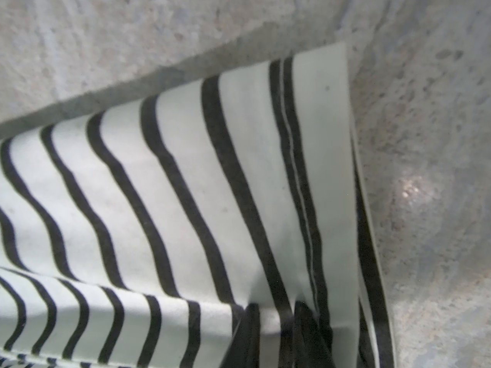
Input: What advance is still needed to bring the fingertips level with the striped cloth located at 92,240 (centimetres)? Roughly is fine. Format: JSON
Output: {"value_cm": 1}
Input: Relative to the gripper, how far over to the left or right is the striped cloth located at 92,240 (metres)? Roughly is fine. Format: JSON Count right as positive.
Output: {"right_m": -0.06}
